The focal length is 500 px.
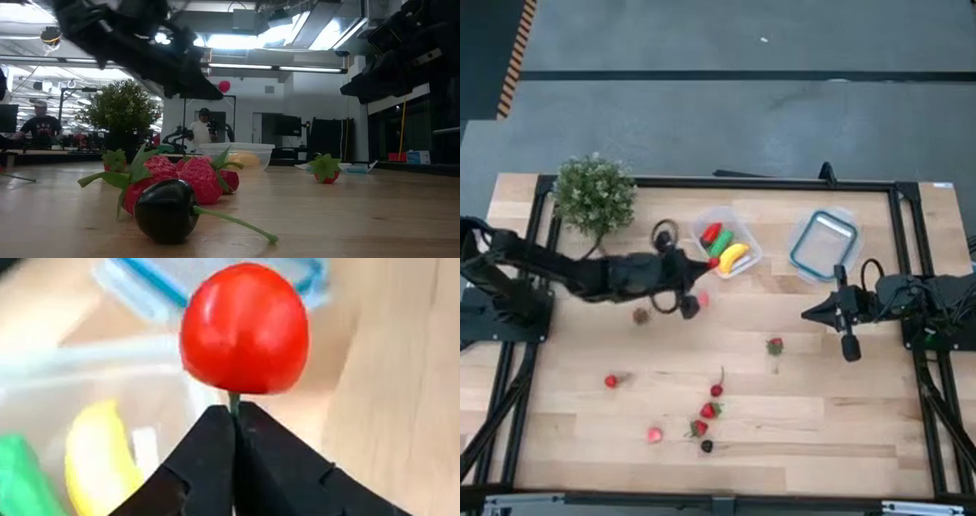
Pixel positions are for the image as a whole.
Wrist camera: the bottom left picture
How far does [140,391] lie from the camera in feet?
0.91

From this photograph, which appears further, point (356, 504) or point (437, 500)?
point (437, 500)

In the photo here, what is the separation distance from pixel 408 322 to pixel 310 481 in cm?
31.7

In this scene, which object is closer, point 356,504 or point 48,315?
point 356,504

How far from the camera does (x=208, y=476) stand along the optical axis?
74 millimetres

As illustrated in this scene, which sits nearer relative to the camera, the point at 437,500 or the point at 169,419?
the point at 437,500

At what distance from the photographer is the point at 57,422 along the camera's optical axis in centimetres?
28.3

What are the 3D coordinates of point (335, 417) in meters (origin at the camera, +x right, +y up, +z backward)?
(0.060, -0.017, -0.298)

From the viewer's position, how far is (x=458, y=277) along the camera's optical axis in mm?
404

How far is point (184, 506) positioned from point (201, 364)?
0.04 metres

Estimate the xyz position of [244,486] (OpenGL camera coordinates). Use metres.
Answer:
(0.002, -0.017, -0.091)

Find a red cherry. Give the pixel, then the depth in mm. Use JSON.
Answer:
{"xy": [245, 326], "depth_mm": 95}

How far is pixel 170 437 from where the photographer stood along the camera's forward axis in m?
0.28

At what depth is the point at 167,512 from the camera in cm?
6.3

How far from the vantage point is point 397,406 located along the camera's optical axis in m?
0.30

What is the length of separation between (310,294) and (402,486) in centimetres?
16.4

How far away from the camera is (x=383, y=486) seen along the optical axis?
0.873 feet

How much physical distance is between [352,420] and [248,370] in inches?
8.31

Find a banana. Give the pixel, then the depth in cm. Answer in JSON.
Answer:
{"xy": [98, 453], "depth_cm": 23.2}
